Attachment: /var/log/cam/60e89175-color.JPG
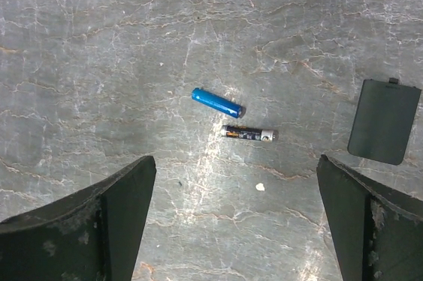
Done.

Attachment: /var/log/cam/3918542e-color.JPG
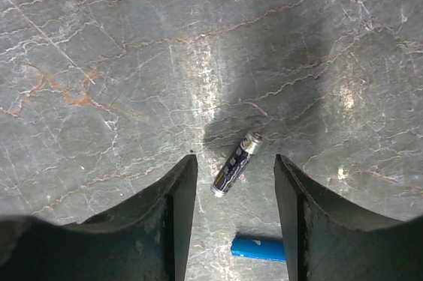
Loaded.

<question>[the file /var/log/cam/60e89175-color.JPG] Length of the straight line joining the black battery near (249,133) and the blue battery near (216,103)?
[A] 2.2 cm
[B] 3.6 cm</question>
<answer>B</answer>
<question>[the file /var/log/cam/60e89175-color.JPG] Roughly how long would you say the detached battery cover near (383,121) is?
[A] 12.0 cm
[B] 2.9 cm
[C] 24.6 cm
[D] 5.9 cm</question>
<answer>D</answer>
